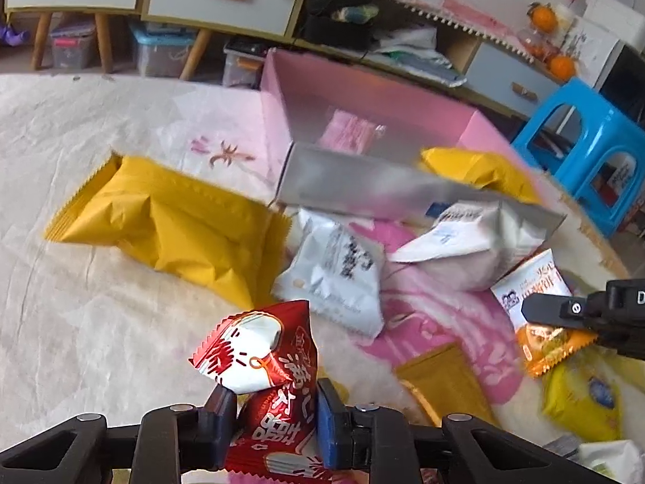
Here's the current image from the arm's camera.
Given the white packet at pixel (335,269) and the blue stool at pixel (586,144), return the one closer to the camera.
The white packet.
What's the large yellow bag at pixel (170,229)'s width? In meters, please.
Roughly 0.049 metres.
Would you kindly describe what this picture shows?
A black gripper holds a red snack packet above a table with other yellow, white and orange packets and an open pink and grey box, with a blue stool and furniture in the background.
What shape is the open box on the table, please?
Rectangular
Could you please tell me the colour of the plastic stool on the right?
Blue
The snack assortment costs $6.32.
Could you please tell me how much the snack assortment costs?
$6.32
